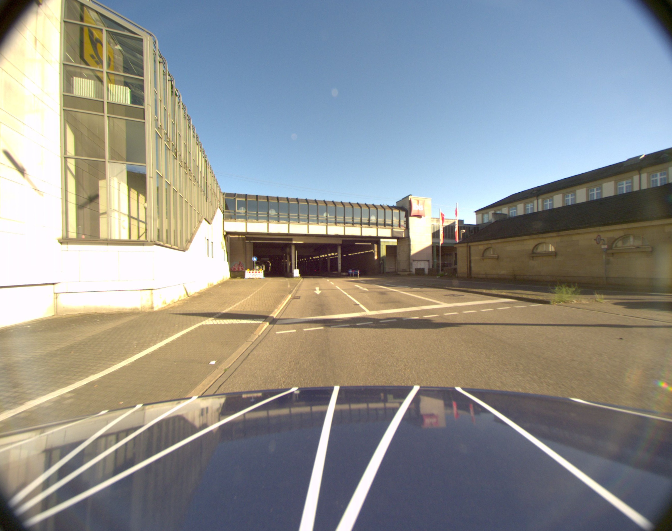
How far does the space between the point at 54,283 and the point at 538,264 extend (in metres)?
26.3

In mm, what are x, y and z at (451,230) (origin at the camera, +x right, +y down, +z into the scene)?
(22087, -7277, 45677)

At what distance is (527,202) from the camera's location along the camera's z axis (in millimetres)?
43075

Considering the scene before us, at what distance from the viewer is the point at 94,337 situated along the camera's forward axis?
210 inches

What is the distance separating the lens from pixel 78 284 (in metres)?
7.44

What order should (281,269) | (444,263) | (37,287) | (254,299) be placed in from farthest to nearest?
(281,269), (444,263), (254,299), (37,287)

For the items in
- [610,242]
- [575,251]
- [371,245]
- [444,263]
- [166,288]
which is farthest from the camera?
[444,263]

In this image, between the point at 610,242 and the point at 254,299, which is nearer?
the point at 254,299

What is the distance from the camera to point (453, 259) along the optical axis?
5075 cm

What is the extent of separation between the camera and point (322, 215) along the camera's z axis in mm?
32221

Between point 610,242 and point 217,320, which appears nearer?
point 217,320

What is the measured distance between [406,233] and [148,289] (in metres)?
31.3

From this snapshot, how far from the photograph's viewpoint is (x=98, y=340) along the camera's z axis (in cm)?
515

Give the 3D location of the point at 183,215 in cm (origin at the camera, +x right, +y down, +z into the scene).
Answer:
(-758, -259, 1161)

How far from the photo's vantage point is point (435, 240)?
44559 millimetres

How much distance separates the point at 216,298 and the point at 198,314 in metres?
4.59

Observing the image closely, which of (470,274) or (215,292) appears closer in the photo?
(215,292)

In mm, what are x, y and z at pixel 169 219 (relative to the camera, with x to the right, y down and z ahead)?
(-7002, -2018, 9859)

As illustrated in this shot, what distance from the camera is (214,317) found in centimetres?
791

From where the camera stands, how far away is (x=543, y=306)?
27.1 ft

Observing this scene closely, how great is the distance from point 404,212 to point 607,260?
22930mm

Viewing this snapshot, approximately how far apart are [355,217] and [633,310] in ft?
93.7

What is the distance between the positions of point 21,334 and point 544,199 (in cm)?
5709
